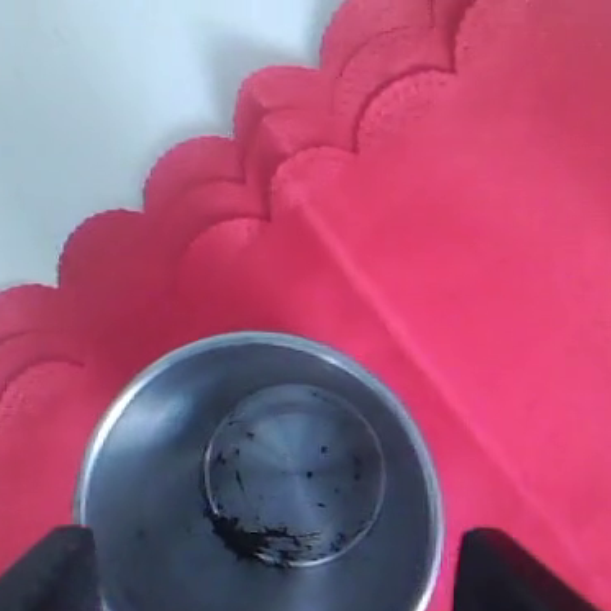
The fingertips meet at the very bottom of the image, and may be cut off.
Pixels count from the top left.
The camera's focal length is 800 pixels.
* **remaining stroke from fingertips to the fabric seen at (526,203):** 0.135 m.
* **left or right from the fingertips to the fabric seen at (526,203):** Right.
